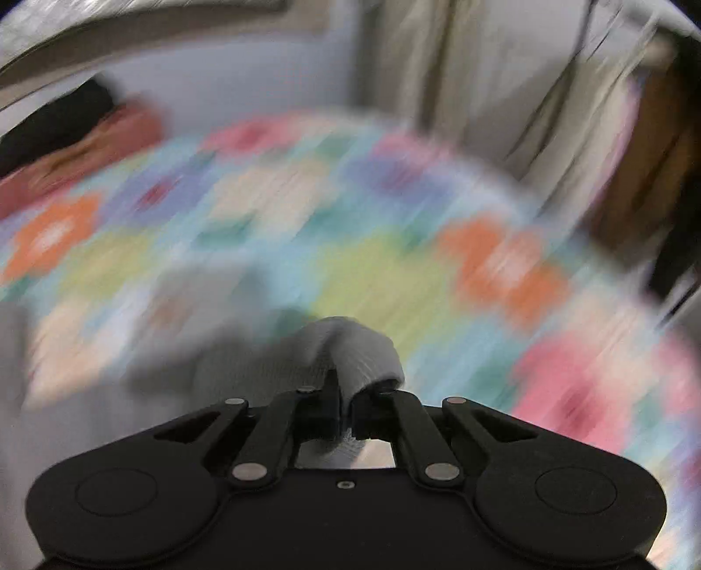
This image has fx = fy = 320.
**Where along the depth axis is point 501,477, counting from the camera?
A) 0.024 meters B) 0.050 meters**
B

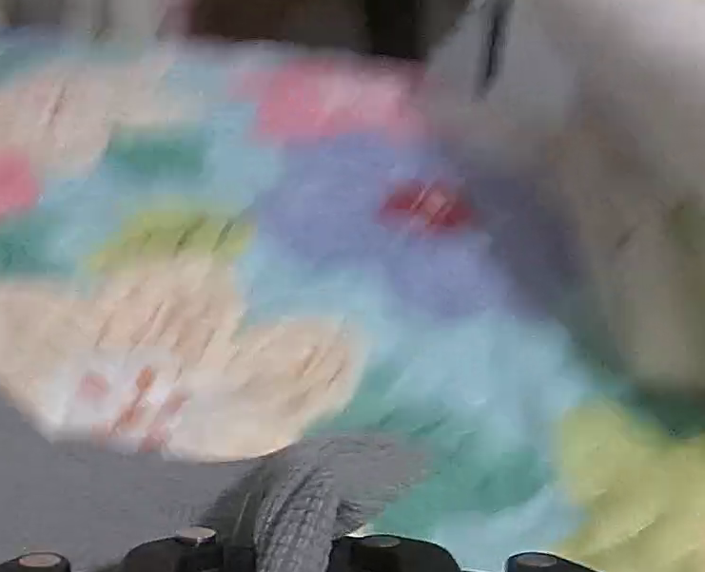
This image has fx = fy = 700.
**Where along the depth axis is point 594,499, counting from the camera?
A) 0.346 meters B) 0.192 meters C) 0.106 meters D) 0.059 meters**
B

